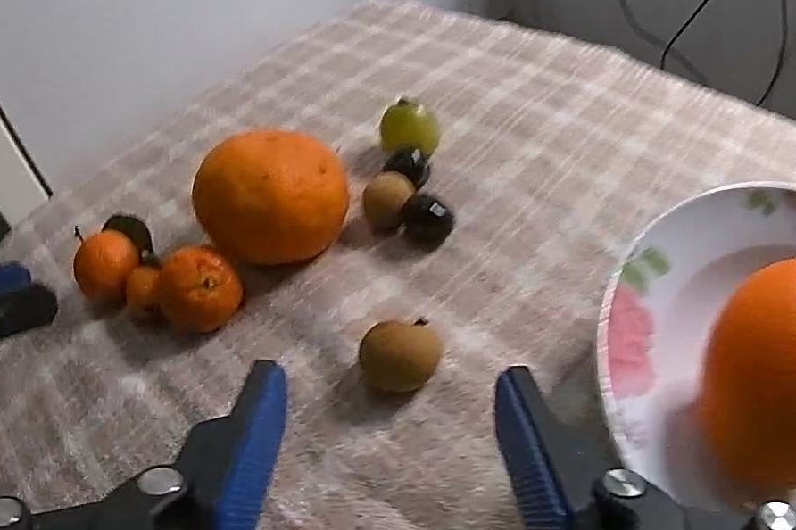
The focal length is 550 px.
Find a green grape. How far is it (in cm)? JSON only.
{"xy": [408, 123], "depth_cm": 29.7}
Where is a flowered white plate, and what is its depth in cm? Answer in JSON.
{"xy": [705, 256], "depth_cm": 20.0}
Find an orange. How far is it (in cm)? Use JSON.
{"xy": [269, 192], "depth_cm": 23.3}
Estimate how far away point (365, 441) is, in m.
0.193
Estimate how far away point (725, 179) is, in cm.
25.8
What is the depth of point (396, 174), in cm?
27.7
